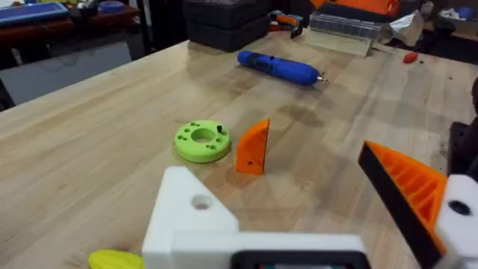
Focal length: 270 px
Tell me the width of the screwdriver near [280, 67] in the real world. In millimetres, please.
I'd put it at 45 millimetres.
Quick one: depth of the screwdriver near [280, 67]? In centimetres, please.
The screwdriver near [280, 67] sits about 62.5 centimetres away.
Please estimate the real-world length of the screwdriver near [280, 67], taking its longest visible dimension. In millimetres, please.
I'd guess 216 millimetres.
